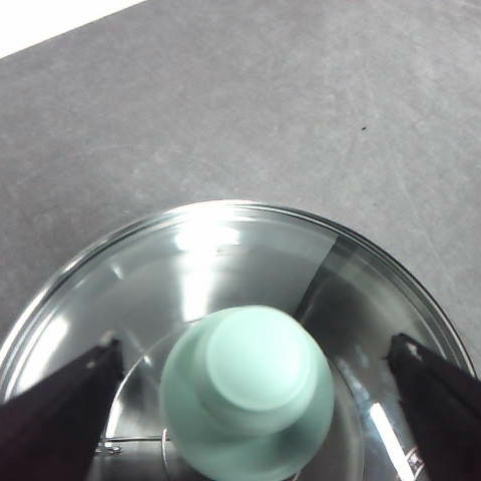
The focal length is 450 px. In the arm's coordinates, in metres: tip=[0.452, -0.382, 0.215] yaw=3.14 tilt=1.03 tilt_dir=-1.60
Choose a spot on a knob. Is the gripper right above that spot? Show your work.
Knob: pixel (248, 387)
Where the gripper would land: (260, 350)
Offset right in the image ~ -0.004 m
Offset up in the image ~ -0.014 m
Image right, in the arm's axes = (cos(yaw), sin(yaw)) = (cos(3.14), sin(3.14)) = (-1.000, 0.002)
Image up, in the arm's axes = (-sin(yaw), cos(yaw)) = (-0.002, -1.000)
Move = offset right * image right + offset up * image up = -0.004 * (-1.000, 0.002) + (-0.014) * (-0.002, -1.000) = (0.004, 0.014) m
New position = tip + move = (0.452, -0.382) + (0.004, 0.014) = (0.456, -0.368) m
Distance to move = sqrt(0.004**2 + 0.014**2) = 0.015 m
Lined up (within 0.02 m)? 0.015 < 0.02, so yes
